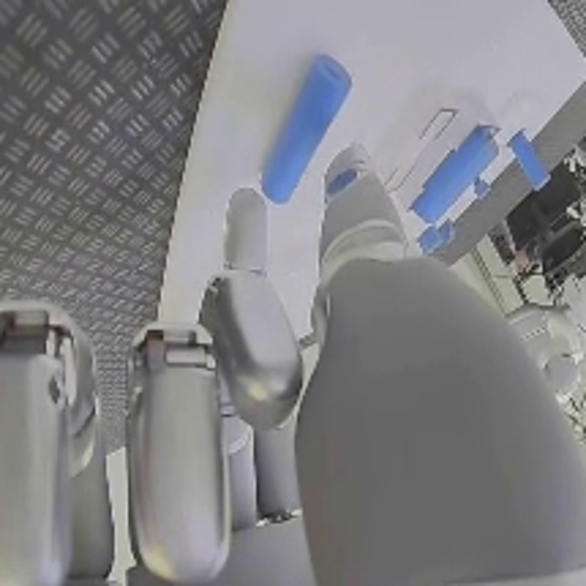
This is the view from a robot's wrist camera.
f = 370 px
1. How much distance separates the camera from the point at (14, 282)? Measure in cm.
In camera coordinates, the point at (14, 282) has a depth of 12.6 cm.
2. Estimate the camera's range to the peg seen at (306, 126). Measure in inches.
The peg seen at (306, 126) lies at roughly 5.2 in from the camera.
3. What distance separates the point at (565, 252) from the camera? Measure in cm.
From the viewpoint of this photo, the point at (565, 252) is 131.5 cm away.
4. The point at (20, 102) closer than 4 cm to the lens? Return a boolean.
False
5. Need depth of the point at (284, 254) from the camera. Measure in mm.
From where the picture was taken, the point at (284, 254) is about 243 mm away.
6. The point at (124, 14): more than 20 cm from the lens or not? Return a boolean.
False
